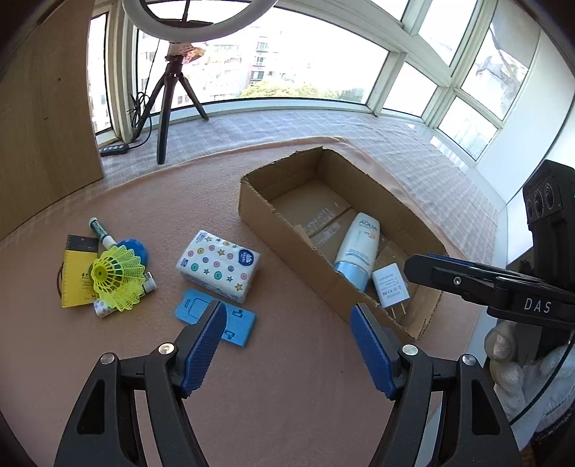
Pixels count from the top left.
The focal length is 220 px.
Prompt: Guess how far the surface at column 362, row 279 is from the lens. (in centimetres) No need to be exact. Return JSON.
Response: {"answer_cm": 23}

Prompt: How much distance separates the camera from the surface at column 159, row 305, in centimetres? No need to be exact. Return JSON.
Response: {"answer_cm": 20}

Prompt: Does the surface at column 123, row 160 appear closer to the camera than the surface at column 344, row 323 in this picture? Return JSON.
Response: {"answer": false}

